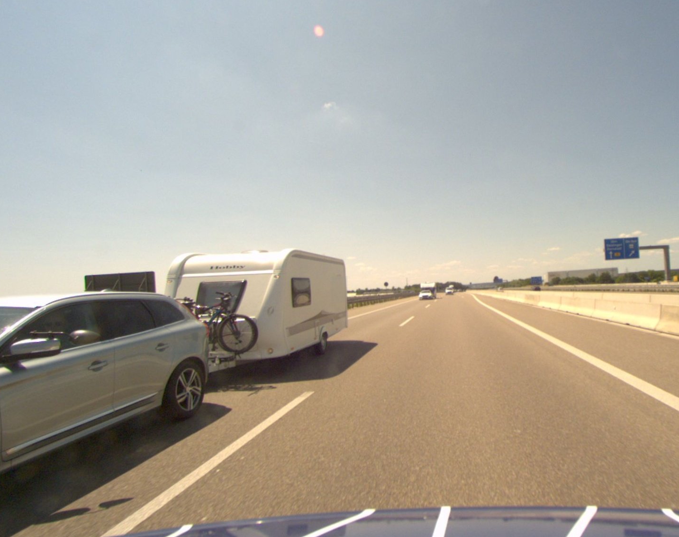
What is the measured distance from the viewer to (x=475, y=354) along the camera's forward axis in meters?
9.90

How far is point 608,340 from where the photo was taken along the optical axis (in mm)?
10580

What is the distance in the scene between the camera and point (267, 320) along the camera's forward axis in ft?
27.7

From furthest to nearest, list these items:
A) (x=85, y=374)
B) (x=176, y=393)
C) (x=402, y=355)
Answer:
1. (x=402, y=355)
2. (x=176, y=393)
3. (x=85, y=374)

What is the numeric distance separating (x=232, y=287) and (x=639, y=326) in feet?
39.4

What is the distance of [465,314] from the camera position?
24.4 meters

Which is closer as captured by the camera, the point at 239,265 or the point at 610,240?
the point at 239,265

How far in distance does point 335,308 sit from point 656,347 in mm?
8349

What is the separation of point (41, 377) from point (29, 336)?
1.54m

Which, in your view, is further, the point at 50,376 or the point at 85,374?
the point at 85,374

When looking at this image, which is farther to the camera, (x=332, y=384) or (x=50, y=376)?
(x=332, y=384)

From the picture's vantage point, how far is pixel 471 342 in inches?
472

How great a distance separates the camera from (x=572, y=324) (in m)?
15.2

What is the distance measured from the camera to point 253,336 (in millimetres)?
8106

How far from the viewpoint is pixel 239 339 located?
804 cm

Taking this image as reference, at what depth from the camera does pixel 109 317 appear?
5.41m

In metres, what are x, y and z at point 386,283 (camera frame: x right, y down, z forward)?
(8.46, 2.52, 72.83)

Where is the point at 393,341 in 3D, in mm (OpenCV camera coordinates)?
(1794, 2315, 13555)

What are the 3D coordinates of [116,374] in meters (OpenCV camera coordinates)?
(-2.13, 1.08, 4.96)

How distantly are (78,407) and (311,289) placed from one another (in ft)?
20.0

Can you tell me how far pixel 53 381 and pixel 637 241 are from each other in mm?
84315

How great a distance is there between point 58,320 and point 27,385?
84 centimetres

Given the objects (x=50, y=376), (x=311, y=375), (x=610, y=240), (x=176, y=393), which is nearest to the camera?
(x=50, y=376)
